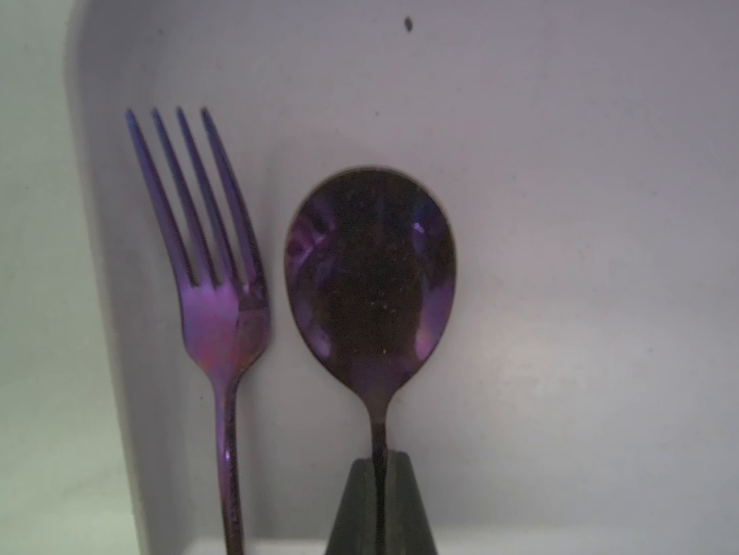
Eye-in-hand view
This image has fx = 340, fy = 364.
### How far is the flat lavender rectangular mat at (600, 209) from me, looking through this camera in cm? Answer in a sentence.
The flat lavender rectangular mat at (600, 209) sits 9.1 centimetres from the camera.

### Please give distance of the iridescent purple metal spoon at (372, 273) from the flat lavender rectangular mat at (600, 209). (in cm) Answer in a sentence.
The iridescent purple metal spoon at (372, 273) and the flat lavender rectangular mat at (600, 209) are 6.2 centimetres apart.

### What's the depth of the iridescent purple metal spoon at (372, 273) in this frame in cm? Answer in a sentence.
The camera sees the iridescent purple metal spoon at (372, 273) at a depth of 8.5 centimetres.

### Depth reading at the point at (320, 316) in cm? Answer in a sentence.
From the look of it, the point at (320, 316) is 8.6 centimetres from the camera.

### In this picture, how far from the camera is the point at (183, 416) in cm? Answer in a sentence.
The estimated depth of the point at (183, 416) from the camera is 9.6 centimetres.

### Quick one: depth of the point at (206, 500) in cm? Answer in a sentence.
In this image, the depth of the point at (206, 500) is roughly 10.1 centimetres.

